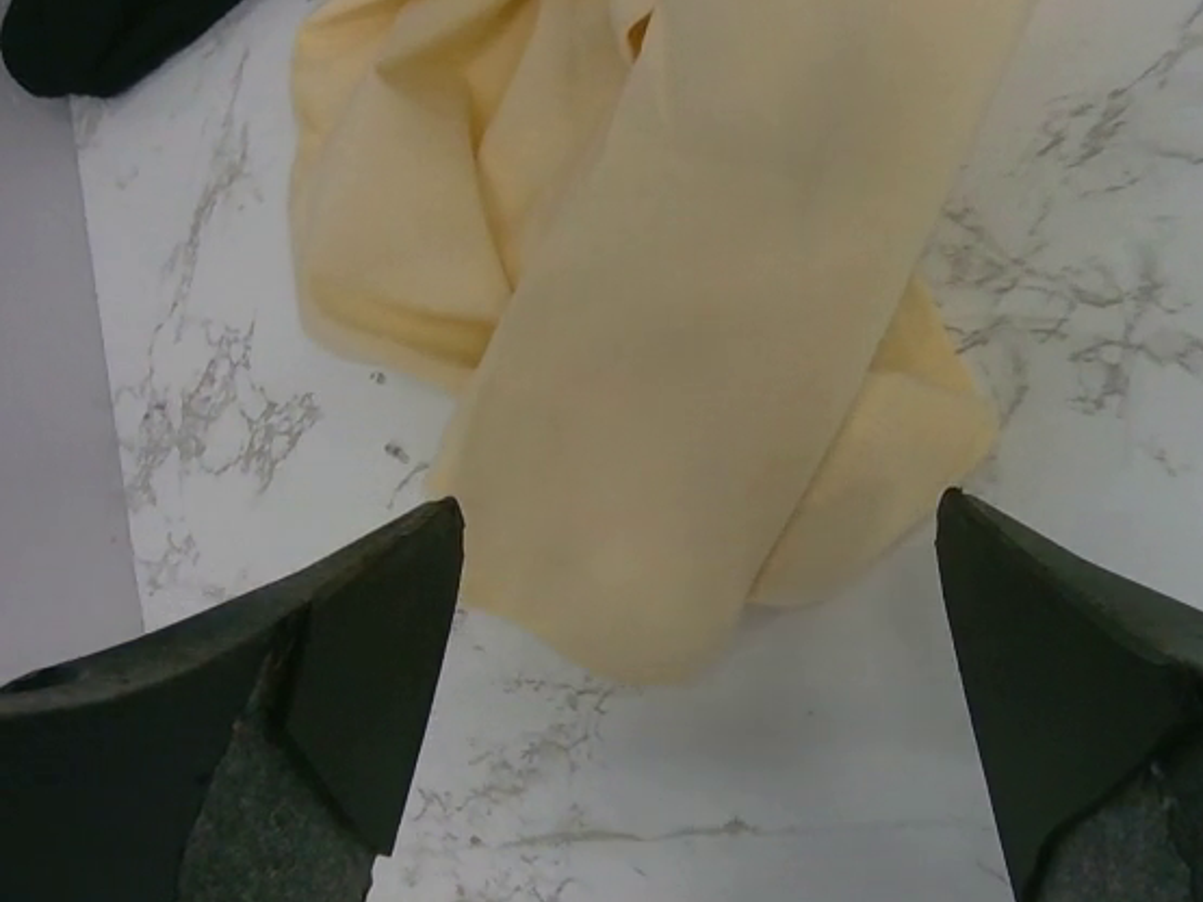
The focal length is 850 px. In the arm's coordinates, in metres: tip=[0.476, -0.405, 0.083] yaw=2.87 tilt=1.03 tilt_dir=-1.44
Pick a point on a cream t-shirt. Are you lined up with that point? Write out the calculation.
Cream t-shirt: at (694, 278)
Where the gripper would land if lowered straight down: (775, 505)
Gap right in the picture ~ -0.012 m
Gap up in the picture ~ 0.046 m
Picture right, in the arm's axes = (cos(yaw), sin(yaw)) = (cos(2.87), sin(2.87)) = (-0.963, 0.268)
Picture up, in the arm's axes = (-sin(yaw), cos(yaw)) = (-0.268, -0.963)
Move = gap right * picture right + gap up * picture up = -0.012 * (-0.963, 0.268) + 0.046 * (-0.268, -0.963) = (-0.001, -0.048) m
New position = tip + move = (0.476, -0.405) + (-0.001, -0.048) = (0.475, -0.453) m
Length of the move = sqrt((-0.001)**2 + (-0.048)**2) = 0.048 m
Lined up (within 0.02 m)? 0.048 >= 0.02, so no
